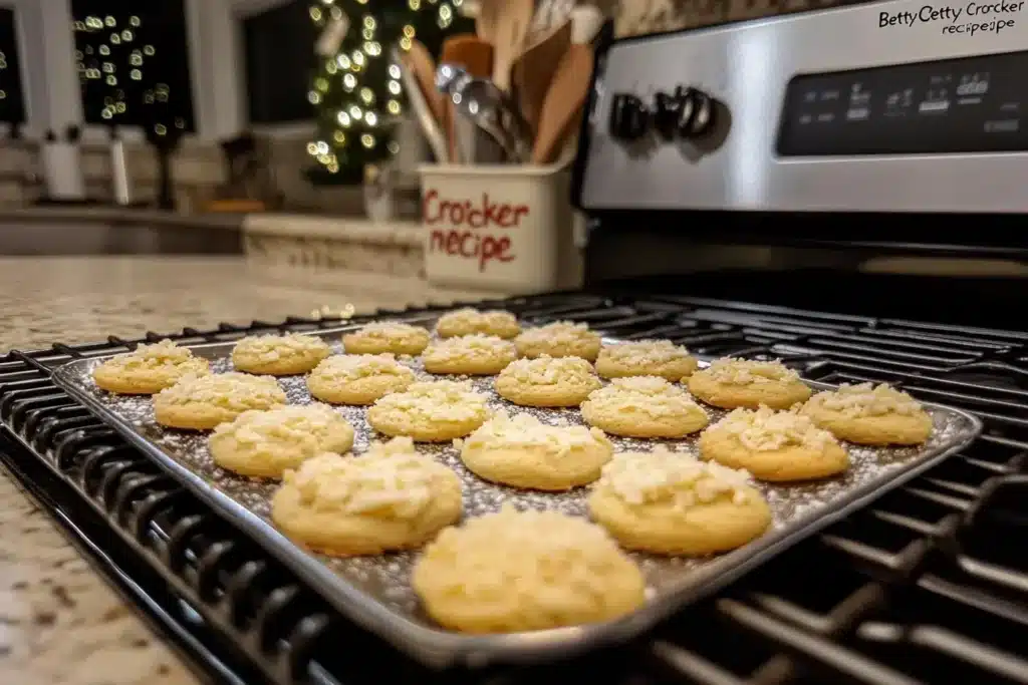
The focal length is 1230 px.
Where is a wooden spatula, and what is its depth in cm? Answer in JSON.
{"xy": [474, 67], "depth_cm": 122.4}
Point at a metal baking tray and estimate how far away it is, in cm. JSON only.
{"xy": [384, 573], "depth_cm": 59.2}
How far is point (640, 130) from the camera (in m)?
1.05
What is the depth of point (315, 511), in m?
0.61
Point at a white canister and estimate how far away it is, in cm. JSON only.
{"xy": [497, 226], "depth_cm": 121.2}
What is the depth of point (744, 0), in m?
1.08
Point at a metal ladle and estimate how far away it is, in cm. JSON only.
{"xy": [486, 110], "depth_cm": 119.0}
